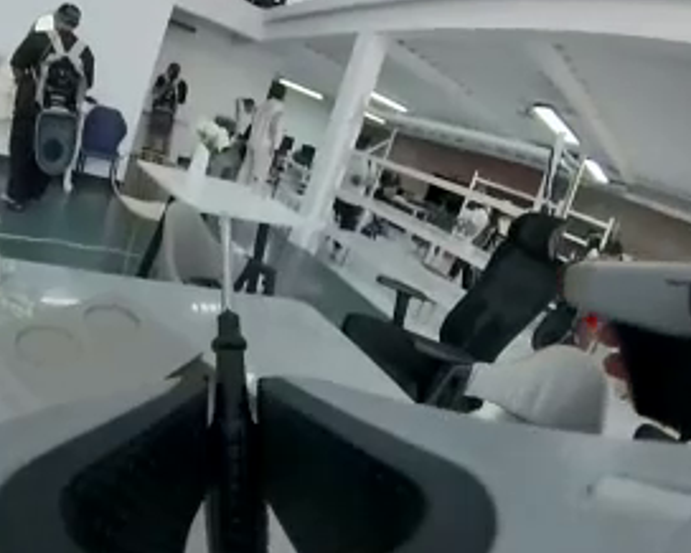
Input: I'd like the distance from the camera to pixel (x=367, y=84).
(a) 5.6 metres
(b) 3.7 metres
Output: b
Input: I want to know how far pixel (x=31, y=209) is from the camera.
(a) 4.7 metres
(b) 2.2 metres
(c) 3.2 metres
Output: b
Input: Give me the range from the camera to pixel (x=102, y=374).
(a) 0.4 metres
(b) 0.7 metres
Output: a
Input: What depth does the camera see pixel (x=44, y=6) at?
(a) 0.7 metres
(b) 1.2 metres
(c) 2.1 metres
Output: c
Input: Tell me how far it is between pixel (x=377, y=26) and pixel (x=44, y=6).
(a) 5.5 metres
(b) 16.0 metres
(c) 3.3 metres
(d) 9.4 metres
Output: c
Input: So is pixel (x=377, y=26) further from the camera than 2 metres, would you say?
(a) Yes
(b) No
Output: a
